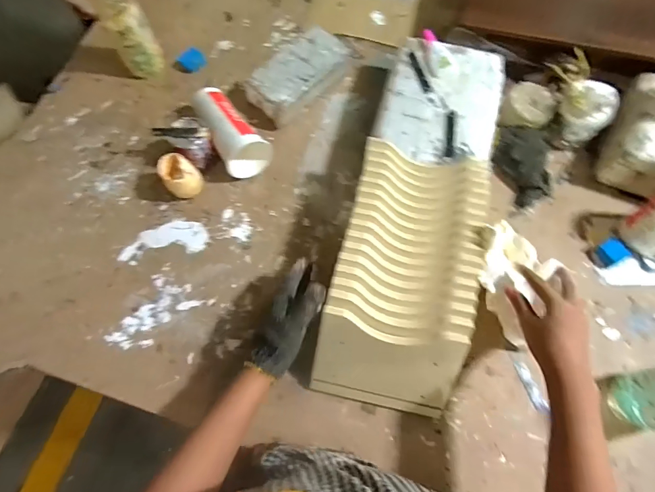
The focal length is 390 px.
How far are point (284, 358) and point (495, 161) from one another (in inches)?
21.15

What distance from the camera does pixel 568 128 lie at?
73.0cm

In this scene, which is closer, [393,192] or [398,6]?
[393,192]

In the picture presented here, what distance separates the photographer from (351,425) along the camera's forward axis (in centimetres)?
56.7

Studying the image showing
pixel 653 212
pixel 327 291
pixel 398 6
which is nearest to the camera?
pixel 327 291

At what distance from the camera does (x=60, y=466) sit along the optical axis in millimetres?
1318

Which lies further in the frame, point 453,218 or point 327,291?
point 453,218

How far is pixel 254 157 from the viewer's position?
2.245 ft

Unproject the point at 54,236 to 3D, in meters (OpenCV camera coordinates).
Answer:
(-0.465, -0.016, 0.668)

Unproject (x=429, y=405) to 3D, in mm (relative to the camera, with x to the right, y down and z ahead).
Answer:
(145, 226, 559)

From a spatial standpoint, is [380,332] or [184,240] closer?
[380,332]

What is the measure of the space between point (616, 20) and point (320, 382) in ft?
3.060

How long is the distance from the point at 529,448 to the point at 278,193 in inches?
22.24

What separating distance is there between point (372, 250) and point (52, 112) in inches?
26.69

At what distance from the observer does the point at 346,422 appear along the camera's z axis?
569mm

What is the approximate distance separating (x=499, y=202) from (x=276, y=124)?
443mm

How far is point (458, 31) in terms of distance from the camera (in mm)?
853

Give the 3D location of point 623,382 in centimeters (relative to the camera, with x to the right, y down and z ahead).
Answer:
(43.8, 20.2, 58.2)

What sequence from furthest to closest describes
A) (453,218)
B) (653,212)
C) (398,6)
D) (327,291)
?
(398,6), (653,212), (453,218), (327,291)

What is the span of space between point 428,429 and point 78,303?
0.573 m

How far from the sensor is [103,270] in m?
0.643

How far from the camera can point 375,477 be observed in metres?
0.384

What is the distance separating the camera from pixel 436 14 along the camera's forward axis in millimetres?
866
